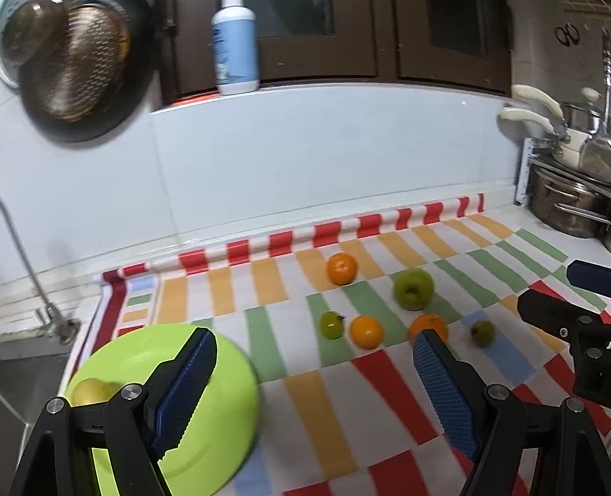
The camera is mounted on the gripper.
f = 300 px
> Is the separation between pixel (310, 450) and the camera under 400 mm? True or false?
True.
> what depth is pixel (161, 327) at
30.7 cm.
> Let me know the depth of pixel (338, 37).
40.8 cm.
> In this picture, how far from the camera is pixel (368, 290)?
37.0 cm.
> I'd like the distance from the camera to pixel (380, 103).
41.5 cm.
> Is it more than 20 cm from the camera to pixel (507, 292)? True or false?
True.
